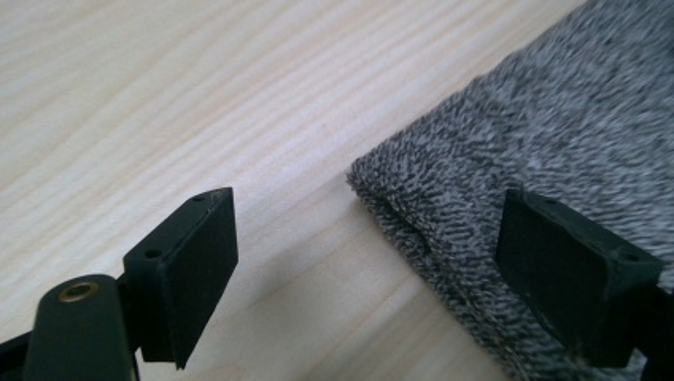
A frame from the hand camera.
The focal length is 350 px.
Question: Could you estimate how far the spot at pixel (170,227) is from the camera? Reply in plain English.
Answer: Its depth is about 0.074 metres.

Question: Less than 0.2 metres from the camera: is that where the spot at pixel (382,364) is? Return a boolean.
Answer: True

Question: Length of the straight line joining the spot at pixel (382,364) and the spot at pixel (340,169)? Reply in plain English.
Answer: It's about 0.068 metres.

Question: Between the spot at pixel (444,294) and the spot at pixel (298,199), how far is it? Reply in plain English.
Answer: Best guess: 0.060 metres.

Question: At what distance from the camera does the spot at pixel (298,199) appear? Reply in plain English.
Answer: It's 0.128 metres away.

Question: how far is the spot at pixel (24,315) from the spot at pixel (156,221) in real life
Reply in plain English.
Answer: Somewhere around 0.050 metres.

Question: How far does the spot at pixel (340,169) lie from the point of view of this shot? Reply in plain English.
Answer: Roughly 0.132 metres from the viewpoint.

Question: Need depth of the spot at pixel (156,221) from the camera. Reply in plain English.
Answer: It's about 0.126 metres away.

